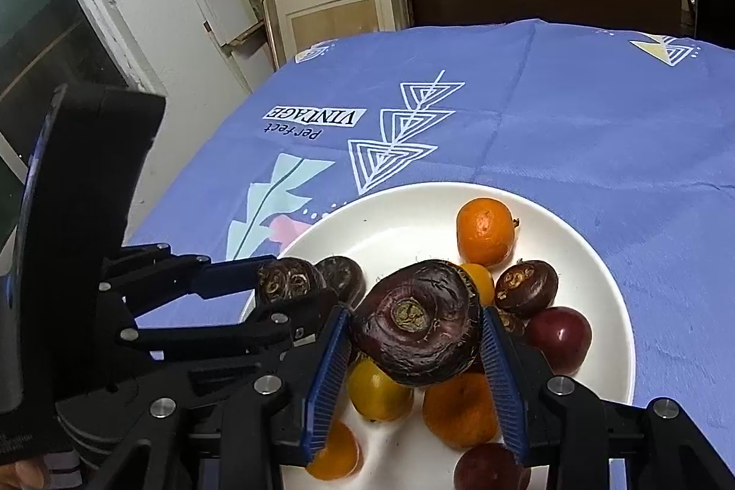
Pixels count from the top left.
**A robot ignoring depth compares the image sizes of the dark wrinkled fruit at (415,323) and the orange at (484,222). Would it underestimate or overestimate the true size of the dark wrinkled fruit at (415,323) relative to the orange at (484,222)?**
overestimate

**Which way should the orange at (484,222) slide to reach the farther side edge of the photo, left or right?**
left

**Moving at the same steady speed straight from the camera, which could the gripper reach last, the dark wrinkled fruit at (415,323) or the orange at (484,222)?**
the orange

